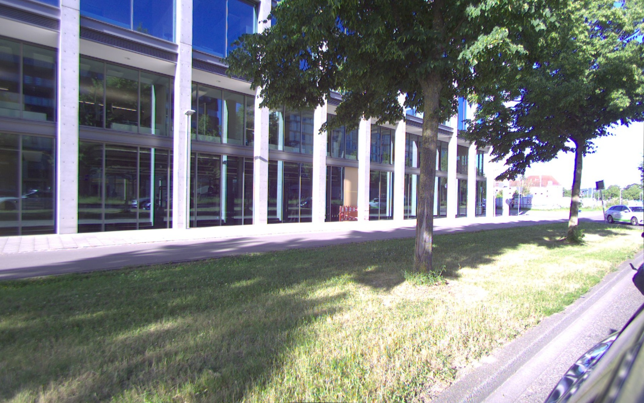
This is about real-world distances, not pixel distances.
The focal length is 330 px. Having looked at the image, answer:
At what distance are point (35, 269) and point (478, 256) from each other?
983cm

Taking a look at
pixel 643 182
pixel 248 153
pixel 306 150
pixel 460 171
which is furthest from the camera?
pixel 643 182

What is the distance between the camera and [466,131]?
14.3 m

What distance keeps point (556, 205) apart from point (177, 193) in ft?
177

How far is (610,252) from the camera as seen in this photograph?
8.94 metres

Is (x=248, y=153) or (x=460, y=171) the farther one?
(x=460, y=171)

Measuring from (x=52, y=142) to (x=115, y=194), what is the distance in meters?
2.75

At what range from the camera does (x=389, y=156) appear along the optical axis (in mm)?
25937

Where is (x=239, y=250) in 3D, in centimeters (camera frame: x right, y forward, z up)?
(-211, 897, -137)

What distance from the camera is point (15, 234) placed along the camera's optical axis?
38.6ft

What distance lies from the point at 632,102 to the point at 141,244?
1594cm

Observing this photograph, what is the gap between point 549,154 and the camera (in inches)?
585

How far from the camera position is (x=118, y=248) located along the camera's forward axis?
8724mm

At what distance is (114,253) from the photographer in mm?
8189

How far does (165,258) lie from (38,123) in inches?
344

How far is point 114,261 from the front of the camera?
23.9ft

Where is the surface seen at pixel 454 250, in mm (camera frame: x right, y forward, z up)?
(3858, 9378, -1423)

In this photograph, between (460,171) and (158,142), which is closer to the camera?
(158,142)

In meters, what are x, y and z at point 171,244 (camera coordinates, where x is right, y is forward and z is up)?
(-4.22, 9.64, -1.30)

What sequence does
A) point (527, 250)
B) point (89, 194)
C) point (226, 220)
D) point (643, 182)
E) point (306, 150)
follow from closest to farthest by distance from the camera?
point (527, 250), point (89, 194), point (226, 220), point (306, 150), point (643, 182)

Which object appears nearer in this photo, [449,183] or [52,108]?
[52,108]

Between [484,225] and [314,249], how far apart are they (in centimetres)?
1451

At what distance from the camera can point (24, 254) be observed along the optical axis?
7.74 m
